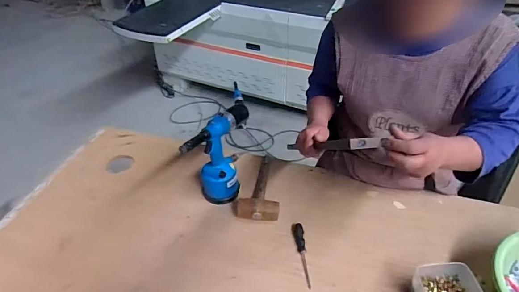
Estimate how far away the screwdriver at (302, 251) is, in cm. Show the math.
Edges: (294, 223), (311, 288)
Real span across the view ≈ 18.2 cm
Span in the image = √((311 − 294)² + (288 − 223)²) = 67 px
Focal length ≈ 360 px
Depth = focal length × real span / span in the image = 360 × 18.2 / 67 = 97.8 cm
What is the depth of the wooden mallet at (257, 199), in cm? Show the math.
Edges: (266, 156), (266, 221)
Real span across the view ≈ 20.9 cm
Span in the image = 221 − 156 = 65 px
Depth = focal length × real span / span in the image = 360 × 20.9 / 65 = 115.8 cm
